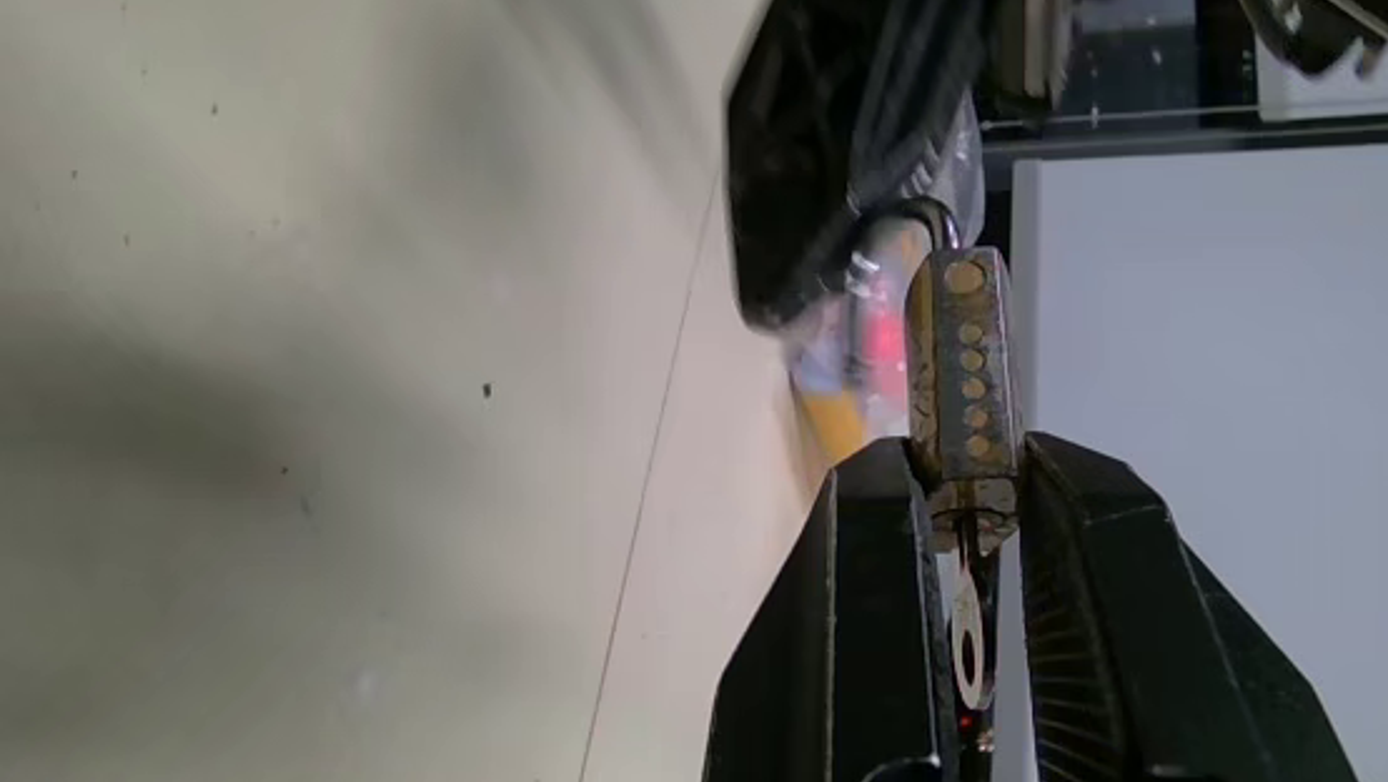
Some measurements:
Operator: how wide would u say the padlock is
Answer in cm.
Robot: 1.1 centimeters
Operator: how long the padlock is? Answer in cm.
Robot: 3.5 centimeters
